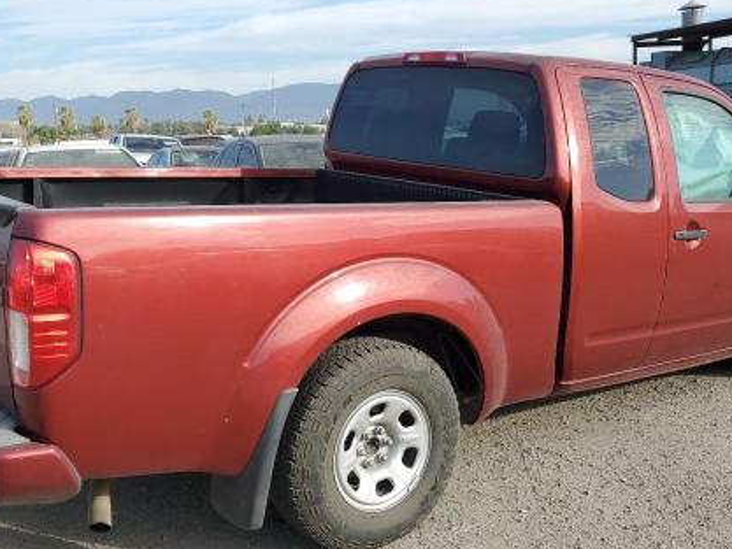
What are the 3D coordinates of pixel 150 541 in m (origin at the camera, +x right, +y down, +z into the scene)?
(-0.84, 1.04, 3.63)

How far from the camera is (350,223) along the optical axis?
329 centimetres

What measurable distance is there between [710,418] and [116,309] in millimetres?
3424

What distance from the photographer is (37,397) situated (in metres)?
2.84

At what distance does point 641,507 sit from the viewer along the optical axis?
3.87 metres

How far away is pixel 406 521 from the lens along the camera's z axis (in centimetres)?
356

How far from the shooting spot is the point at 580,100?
4.18 meters

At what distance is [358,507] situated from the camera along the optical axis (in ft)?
11.3

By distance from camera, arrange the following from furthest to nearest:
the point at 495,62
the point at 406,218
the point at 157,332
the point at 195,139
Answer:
the point at 195,139 → the point at 495,62 → the point at 406,218 → the point at 157,332

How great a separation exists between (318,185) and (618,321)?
6.60 ft

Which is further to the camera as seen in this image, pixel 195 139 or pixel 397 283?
pixel 195 139

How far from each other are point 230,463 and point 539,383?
156 cm

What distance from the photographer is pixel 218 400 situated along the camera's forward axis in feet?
10.1

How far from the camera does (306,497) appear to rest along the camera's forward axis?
10.7 ft

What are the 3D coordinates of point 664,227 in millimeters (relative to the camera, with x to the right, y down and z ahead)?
(1408, -223, 4366)

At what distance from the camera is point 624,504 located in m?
3.90

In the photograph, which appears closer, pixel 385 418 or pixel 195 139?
pixel 385 418

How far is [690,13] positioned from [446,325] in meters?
40.7

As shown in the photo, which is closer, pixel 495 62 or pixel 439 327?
pixel 439 327

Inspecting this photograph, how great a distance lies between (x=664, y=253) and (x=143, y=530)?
265cm

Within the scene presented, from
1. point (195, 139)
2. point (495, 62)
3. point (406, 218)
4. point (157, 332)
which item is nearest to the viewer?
point (157, 332)

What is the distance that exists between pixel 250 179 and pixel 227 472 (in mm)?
2555

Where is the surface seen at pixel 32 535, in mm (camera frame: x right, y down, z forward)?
(-1317, 1035, 3689)
